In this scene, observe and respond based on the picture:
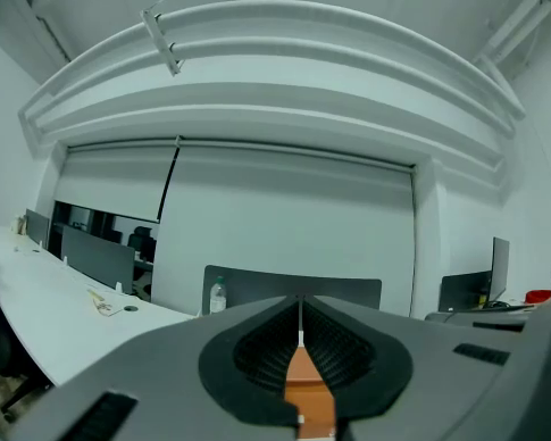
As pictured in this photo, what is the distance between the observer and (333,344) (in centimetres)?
7.1

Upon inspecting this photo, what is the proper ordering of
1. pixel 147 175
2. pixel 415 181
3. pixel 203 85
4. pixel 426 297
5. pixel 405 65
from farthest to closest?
pixel 147 175 → pixel 415 181 → pixel 203 85 → pixel 426 297 → pixel 405 65

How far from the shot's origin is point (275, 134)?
3.247 ft

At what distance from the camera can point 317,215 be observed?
39.52 inches

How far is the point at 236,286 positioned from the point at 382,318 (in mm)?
714

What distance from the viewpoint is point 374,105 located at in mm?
801

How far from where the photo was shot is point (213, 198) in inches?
41.64

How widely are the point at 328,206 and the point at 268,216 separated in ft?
1.214

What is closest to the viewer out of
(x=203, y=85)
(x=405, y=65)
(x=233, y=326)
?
(x=233, y=326)

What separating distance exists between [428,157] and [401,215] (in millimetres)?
451

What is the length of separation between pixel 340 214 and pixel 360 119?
2.057 feet

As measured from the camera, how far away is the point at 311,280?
2.295ft

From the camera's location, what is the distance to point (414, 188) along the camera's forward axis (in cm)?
98.5

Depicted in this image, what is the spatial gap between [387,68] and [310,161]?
0.695 m

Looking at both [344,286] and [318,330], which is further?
[344,286]

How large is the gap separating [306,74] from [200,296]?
1.471m

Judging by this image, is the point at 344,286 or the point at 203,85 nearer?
the point at 344,286

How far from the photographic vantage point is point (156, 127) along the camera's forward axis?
1023mm

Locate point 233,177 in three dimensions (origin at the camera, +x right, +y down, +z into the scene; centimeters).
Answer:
(-27.0, -26.8, 107.1)

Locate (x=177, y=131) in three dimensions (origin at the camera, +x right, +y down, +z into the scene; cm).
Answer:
(-69.5, -60.6, 105.2)

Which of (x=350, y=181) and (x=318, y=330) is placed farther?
(x=350, y=181)

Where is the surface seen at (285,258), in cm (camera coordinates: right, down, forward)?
(5.6, 21.9, 97.6)

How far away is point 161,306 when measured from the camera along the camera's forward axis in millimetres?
973
